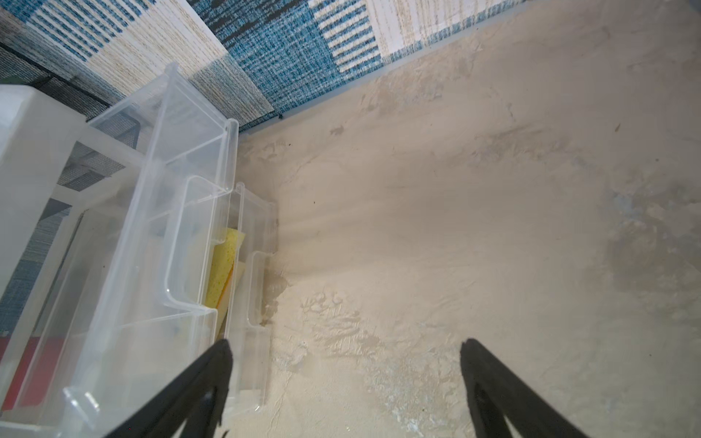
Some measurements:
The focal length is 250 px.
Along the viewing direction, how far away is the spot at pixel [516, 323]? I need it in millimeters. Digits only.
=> 203
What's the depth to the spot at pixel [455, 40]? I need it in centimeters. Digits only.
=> 33.5
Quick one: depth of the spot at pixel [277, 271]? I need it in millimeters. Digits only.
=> 320
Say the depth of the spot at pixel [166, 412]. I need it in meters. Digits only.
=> 0.063
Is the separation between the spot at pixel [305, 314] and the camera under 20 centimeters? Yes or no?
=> No.
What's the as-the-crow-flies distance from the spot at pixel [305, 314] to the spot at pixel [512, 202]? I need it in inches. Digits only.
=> 9.5
